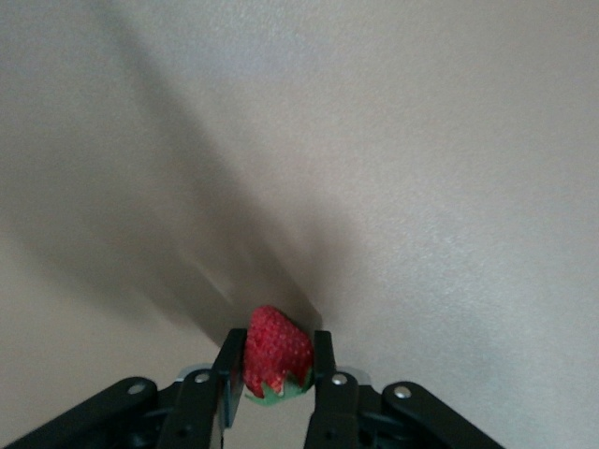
(1) Would a ruler show the small red strawberry @ x=275, y=348 as wider than 40 mm?
Solution: No
